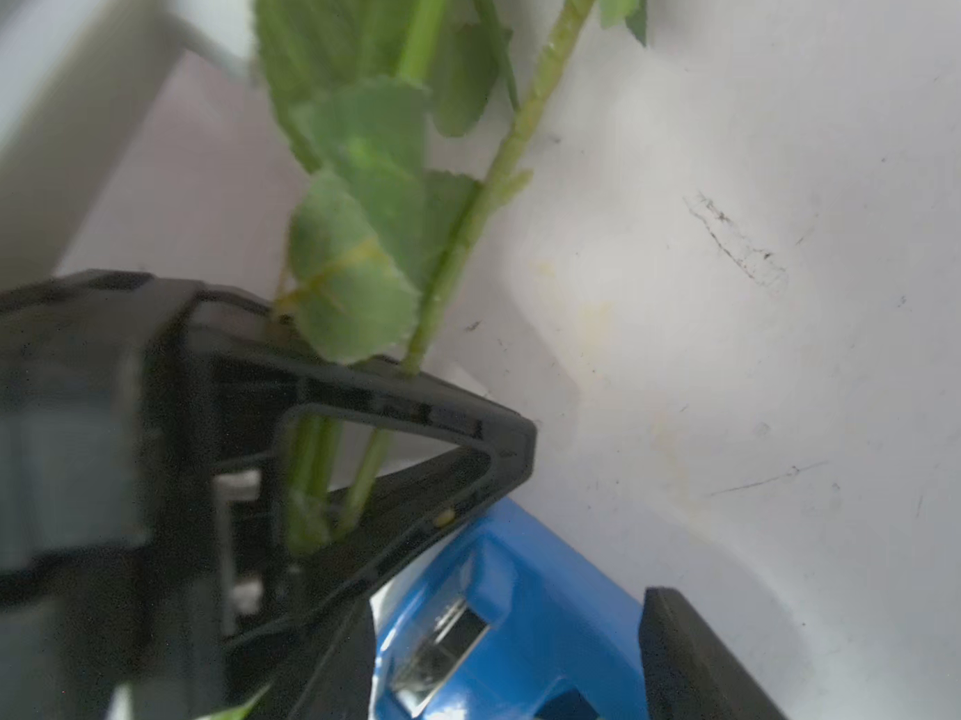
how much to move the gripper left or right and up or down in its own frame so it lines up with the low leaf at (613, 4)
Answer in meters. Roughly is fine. right 0.03m, up 0.10m
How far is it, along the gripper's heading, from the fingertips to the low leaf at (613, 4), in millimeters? 61mm
